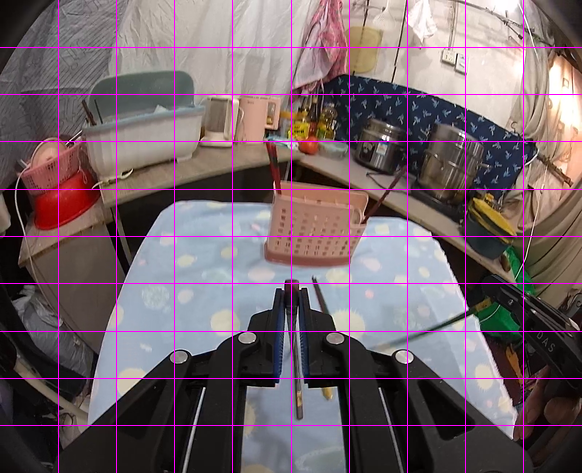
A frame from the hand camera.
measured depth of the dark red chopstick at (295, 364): 27.8 cm
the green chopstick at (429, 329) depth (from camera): 34.0 cm
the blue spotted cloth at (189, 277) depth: 37.0 cm
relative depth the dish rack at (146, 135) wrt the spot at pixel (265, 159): -30.9 cm
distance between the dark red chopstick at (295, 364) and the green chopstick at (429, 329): 26.4 cm
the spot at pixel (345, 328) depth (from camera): 34.3 cm
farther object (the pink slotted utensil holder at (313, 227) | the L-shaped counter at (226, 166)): the L-shaped counter
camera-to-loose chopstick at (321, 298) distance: 38.4 cm
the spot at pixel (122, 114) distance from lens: 54.8 cm
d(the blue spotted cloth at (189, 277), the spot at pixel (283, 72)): 123.1 cm
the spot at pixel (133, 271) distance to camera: 34.3 cm
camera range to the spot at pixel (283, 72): 104.7 cm
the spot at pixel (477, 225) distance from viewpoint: 58.4 cm
